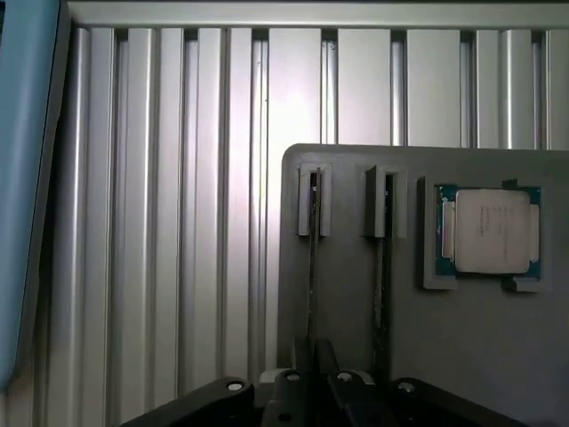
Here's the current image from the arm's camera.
1. Depth estimate for point column 166, row 335, please. Tell me briefly.
About 195 millimeters from the camera.
2. depth from camera for point column 278, row 242
Tell me briefly.
195 millimeters.
3. Determine the distance from point column 278, row 242 to point column 494, row 398. Tell me briefly.
143 millimeters or so.
